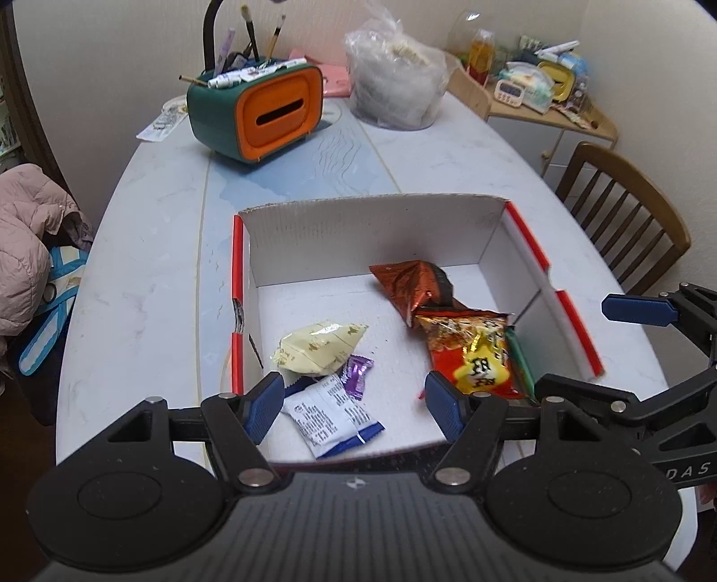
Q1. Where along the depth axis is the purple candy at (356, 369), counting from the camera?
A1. Around 0.30 m.

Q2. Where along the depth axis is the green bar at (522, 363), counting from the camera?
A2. Around 0.28 m.

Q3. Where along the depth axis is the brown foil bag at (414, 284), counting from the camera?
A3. Around 0.31 m.

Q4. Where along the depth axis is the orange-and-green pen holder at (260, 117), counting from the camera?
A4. Around 0.43 m.

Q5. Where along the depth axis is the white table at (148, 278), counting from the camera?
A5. Around 0.36 m.

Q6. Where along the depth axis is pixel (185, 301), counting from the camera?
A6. Around 0.34 m.

